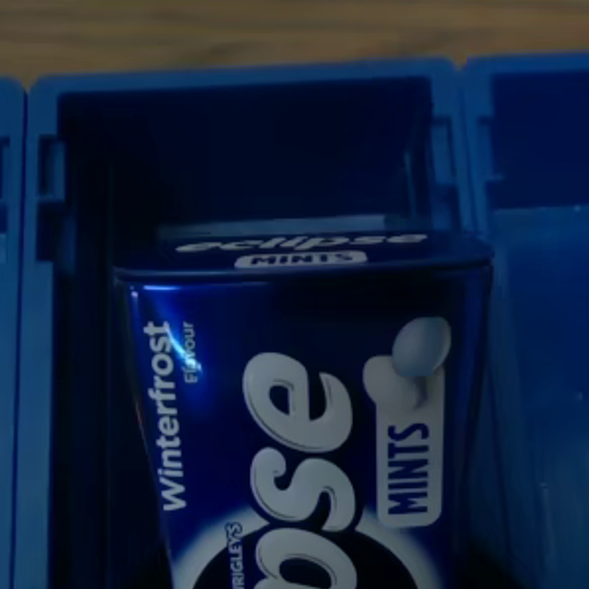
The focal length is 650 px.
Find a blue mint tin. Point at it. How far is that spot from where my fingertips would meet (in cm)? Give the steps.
Where the fingertips would meet: at (335, 541), depth ≈ 9.9 cm
Blue mint tin: at (308, 497), depth ≈ 6.8 cm
Forward = object depth − fingertip depth = 6.8 − 9.9 = -3.1 cm
Right of the fingertips ≈ -0.3 cm
Down from the fingertips ≈ -1.4 cm
Straight-line distance = √(forward² + right² + down²) = √((-3.1)² + (-0.3)² + (-1.4)²) = 3.4 cm
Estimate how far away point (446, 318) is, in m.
0.065
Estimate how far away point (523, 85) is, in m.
0.159
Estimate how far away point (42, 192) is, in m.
0.148
